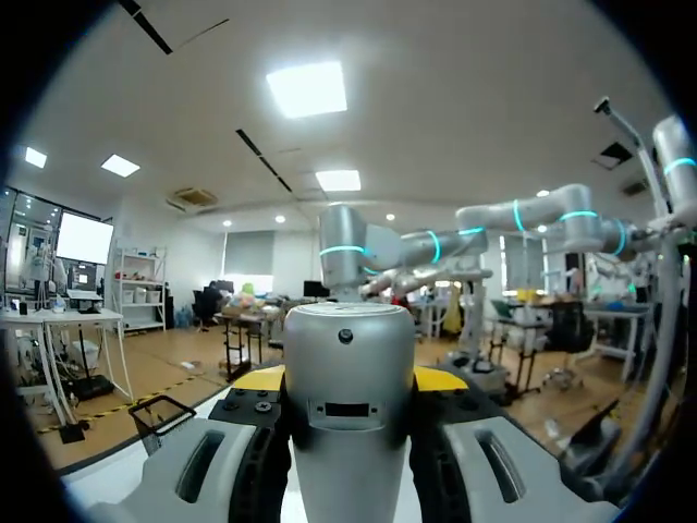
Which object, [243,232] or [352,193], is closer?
[352,193]

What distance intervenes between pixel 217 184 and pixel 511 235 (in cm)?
636.6

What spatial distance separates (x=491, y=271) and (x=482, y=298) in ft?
0.997

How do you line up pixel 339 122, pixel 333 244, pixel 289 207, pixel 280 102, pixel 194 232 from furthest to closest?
pixel 194 232 → pixel 289 207 → pixel 339 122 → pixel 280 102 → pixel 333 244

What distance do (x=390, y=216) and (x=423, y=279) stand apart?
3217mm

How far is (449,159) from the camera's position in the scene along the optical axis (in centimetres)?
252.9

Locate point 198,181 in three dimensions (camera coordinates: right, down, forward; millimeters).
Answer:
(-2449, -1396, 2854)

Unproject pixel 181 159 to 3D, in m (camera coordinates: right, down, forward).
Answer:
(-2.282, -1.458, 2.159)

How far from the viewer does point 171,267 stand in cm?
399.5

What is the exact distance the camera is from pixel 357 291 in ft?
1.681

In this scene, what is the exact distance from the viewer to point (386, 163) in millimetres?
2802

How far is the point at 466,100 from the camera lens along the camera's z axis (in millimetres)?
1477

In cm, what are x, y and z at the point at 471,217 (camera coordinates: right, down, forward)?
(38.8, -17.3, 68.1)

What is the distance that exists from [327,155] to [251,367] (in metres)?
2.777

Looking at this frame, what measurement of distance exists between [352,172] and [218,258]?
4597 millimetres

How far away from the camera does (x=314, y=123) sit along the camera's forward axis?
1979 mm

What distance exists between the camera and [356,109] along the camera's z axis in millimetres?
1782

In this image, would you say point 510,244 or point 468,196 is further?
point 510,244

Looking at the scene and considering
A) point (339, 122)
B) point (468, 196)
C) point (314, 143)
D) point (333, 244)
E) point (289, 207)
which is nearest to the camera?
point (333, 244)

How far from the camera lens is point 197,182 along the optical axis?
2875mm

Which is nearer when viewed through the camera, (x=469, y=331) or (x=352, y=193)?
(x=469, y=331)

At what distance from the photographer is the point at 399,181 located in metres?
3.286

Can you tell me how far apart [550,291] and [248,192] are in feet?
21.116
